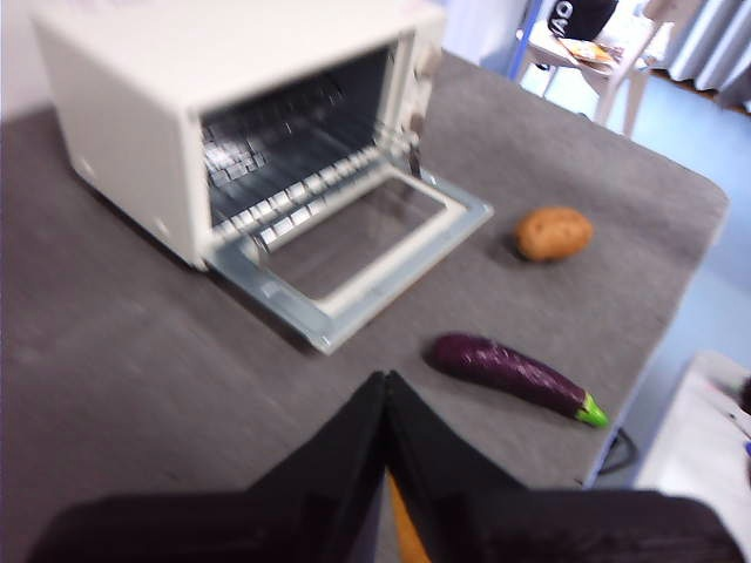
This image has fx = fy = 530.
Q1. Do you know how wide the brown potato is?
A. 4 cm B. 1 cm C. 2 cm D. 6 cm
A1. D

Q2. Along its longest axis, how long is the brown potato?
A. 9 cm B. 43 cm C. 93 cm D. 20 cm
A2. A

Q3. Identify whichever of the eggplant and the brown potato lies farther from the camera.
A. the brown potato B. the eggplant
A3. A

